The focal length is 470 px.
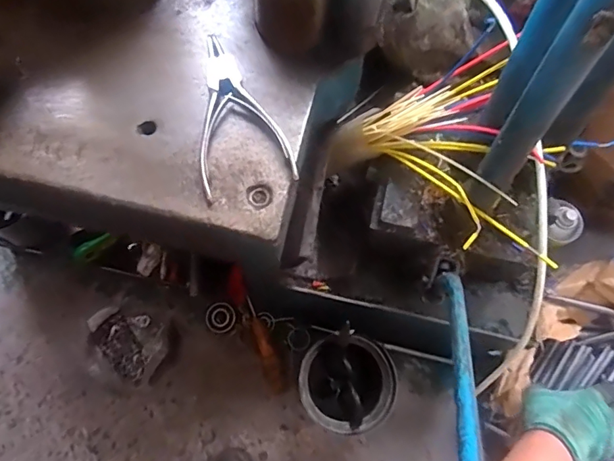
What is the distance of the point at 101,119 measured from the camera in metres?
0.361

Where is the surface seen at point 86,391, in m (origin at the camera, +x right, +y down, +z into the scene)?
(-0.336, 0.245, 0.712)

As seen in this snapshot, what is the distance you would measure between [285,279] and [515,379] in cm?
33.4

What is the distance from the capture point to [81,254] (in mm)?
708

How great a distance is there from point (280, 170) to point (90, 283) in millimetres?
529

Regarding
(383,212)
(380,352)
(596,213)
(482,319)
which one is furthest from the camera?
(596,213)

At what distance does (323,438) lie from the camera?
717 mm

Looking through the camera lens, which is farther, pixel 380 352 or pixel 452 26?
pixel 380 352

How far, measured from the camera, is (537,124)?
1.001 feet

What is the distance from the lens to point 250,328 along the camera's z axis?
2.435 ft

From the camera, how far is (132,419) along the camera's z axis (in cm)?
70.9

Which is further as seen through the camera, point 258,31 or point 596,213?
point 596,213

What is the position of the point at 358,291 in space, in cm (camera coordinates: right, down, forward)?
(5.6, 6.7, 52.0)

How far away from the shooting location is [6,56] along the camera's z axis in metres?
0.359

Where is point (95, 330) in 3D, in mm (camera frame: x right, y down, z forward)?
(-325, 154, 715)

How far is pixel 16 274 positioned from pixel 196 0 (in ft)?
1.940

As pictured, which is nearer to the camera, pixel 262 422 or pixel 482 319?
pixel 482 319

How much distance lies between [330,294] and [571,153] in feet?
1.367

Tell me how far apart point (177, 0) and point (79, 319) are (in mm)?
537

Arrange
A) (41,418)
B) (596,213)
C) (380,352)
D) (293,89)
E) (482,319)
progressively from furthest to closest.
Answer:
(596,213)
(41,418)
(380,352)
(482,319)
(293,89)

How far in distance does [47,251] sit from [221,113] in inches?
21.11

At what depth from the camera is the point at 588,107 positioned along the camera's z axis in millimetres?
355

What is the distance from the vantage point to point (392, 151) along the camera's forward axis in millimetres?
438
